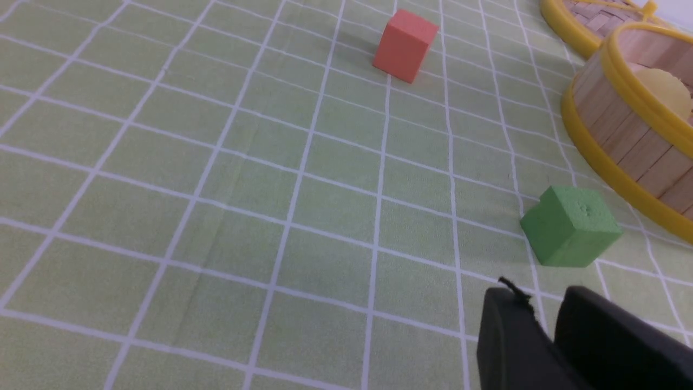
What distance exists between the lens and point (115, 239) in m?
0.217

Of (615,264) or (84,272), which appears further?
(615,264)

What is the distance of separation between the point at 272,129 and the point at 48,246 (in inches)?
5.35

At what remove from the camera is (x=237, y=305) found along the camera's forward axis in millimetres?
212

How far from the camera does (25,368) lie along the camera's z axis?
0.565 feet

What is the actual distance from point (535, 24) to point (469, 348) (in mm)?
442

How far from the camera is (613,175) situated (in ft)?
1.199

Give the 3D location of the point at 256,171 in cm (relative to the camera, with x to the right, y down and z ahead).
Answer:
(-5.1, -1.6, 26.9)

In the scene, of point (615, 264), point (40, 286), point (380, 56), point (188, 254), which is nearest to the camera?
point (40, 286)

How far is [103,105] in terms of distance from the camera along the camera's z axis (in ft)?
0.879

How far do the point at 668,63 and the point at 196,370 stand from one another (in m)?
0.505

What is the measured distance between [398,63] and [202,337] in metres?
0.257

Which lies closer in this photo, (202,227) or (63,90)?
(202,227)

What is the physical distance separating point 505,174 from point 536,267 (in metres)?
0.079

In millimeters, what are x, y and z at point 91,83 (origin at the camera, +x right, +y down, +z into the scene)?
(-145, -66, 277)

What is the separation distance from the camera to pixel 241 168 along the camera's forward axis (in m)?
0.268

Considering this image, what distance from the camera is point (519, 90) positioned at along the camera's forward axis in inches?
16.99

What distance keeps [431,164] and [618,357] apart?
0.233 metres

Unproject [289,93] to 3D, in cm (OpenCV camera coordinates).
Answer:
(-4.0, -7.2, 32.6)

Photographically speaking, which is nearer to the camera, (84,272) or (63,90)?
(84,272)

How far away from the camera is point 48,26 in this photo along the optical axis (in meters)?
0.298

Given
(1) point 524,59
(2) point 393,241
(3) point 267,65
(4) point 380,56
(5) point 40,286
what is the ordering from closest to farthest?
(5) point 40,286, (2) point 393,241, (3) point 267,65, (4) point 380,56, (1) point 524,59

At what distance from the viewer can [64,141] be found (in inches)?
9.63
